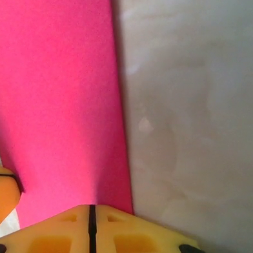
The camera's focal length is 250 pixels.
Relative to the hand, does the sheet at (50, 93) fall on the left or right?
left
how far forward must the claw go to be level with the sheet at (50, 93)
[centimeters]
1.6
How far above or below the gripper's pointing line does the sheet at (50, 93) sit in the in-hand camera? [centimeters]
4.2 up
